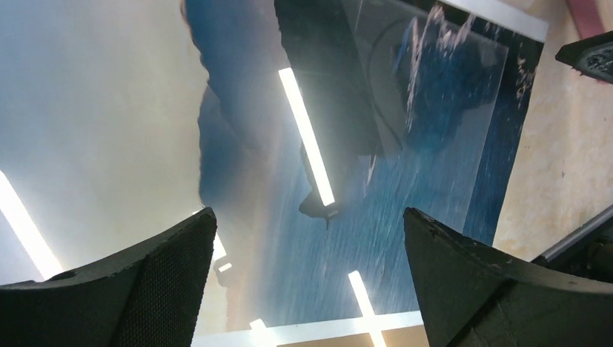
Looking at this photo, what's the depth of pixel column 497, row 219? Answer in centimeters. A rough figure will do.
about 32 centimeters
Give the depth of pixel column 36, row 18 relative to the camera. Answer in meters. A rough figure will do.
about 0.16 meters
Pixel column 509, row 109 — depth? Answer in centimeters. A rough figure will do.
about 30 centimeters
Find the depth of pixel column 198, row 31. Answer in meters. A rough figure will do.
about 0.18 meters
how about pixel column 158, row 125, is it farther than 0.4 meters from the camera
nope
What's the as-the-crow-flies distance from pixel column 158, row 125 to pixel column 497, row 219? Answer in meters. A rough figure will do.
about 0.32 meters
